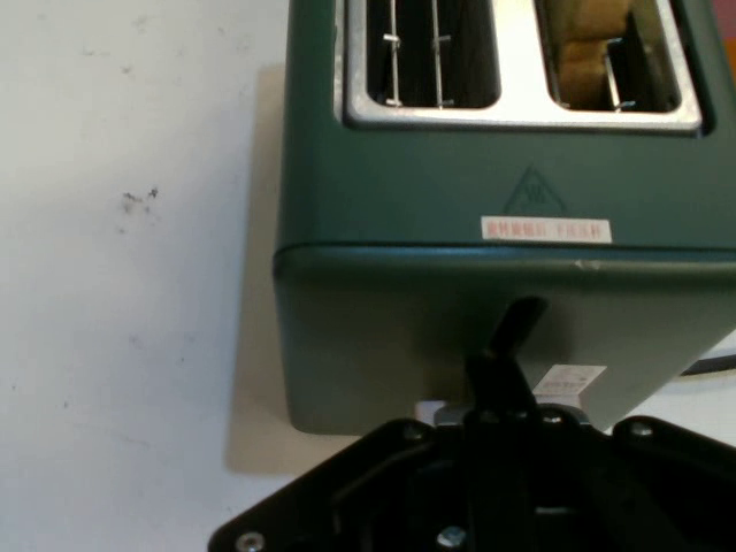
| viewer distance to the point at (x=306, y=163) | 17.0 cm |
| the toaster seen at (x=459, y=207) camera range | 16.5 cm |
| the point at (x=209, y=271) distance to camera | 33.5 cm |
